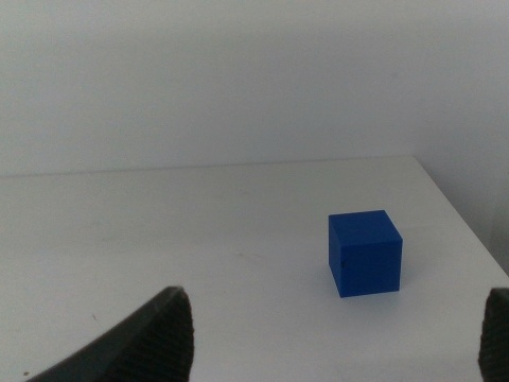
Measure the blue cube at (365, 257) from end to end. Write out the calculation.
Actual size ≈ 6.8 cm
Opposite edges: (362, 213), (369, 293)
Apparent size = √((369 - 362)² + (293 - 213)²) = 80 px
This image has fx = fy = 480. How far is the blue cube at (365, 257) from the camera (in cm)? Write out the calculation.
Distance from the camera = focal length × actual size / apparent size = 480 × 6.8 / 80 = 40.8 cm
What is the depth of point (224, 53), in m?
0.592
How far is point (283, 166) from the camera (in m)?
0.655
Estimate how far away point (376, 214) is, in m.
0.421
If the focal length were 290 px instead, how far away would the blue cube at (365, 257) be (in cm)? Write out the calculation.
Distance from the camera = focal length × actual size / apparent size = 290 × 6.8 / 80 = 24.6 cm
